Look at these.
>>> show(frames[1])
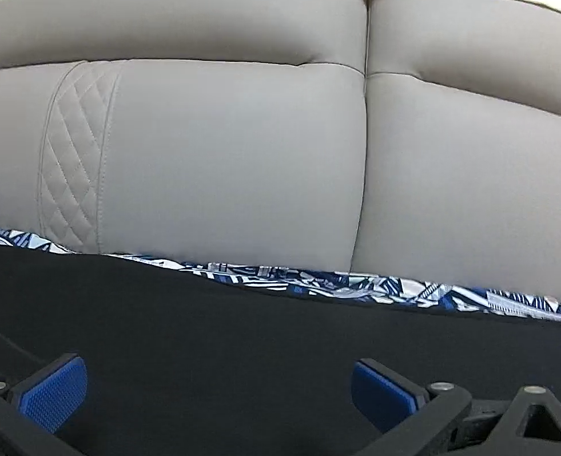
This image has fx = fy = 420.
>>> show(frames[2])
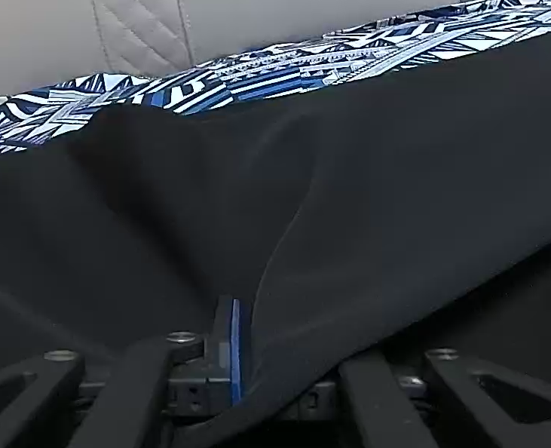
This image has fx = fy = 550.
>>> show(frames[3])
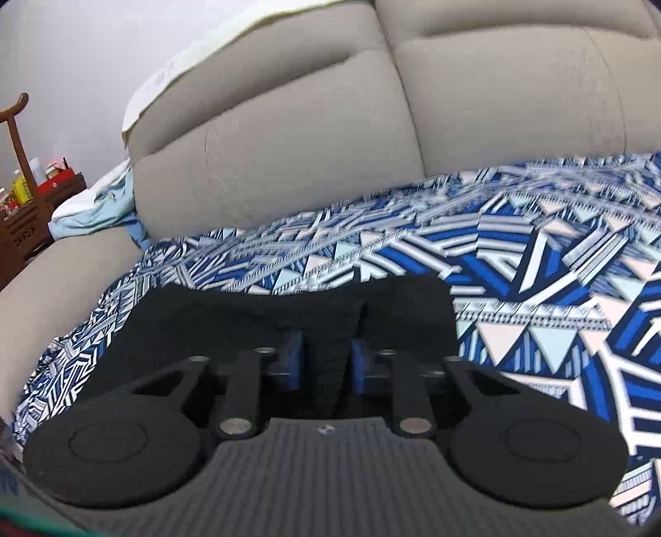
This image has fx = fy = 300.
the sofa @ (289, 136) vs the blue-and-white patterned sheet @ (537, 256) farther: The sofa
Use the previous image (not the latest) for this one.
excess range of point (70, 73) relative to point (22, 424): 45 cm
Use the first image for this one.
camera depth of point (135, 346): 24 cm
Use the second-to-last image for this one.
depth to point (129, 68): 52 cm
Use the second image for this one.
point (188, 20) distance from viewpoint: 50 cm
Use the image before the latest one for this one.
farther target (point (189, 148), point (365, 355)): Point (189, 148)
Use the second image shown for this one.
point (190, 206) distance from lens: 18 cm
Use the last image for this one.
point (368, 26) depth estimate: 42 cm
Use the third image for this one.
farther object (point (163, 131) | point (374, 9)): Point (163, 131)
